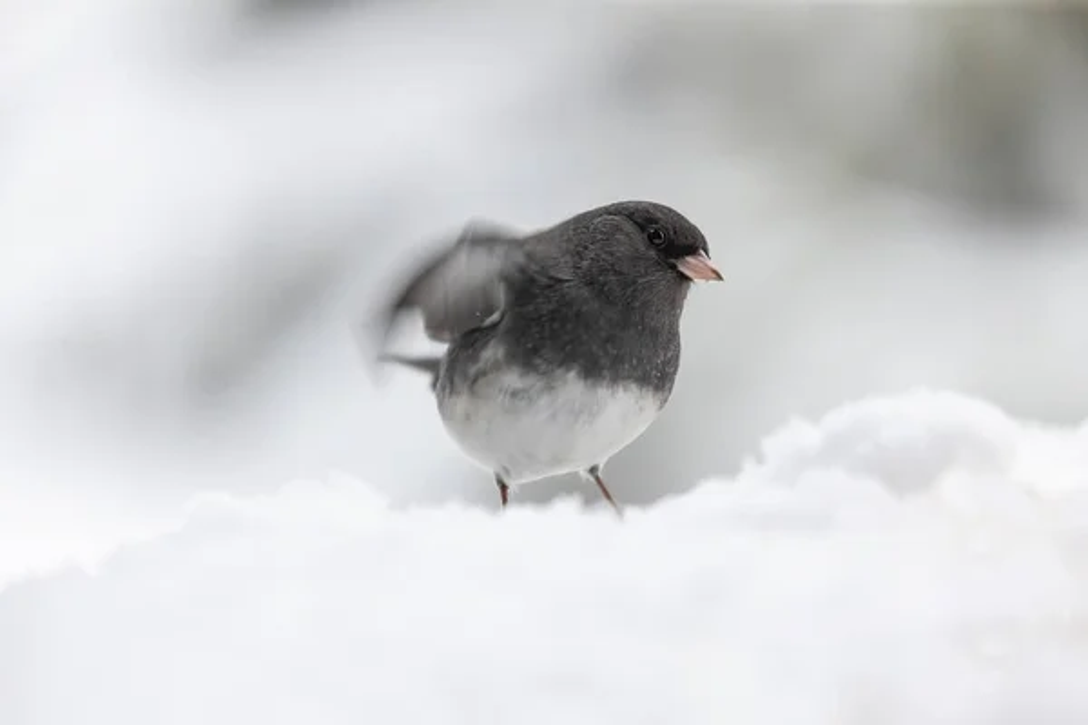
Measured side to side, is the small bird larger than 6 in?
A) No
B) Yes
A)
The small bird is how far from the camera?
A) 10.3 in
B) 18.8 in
B)
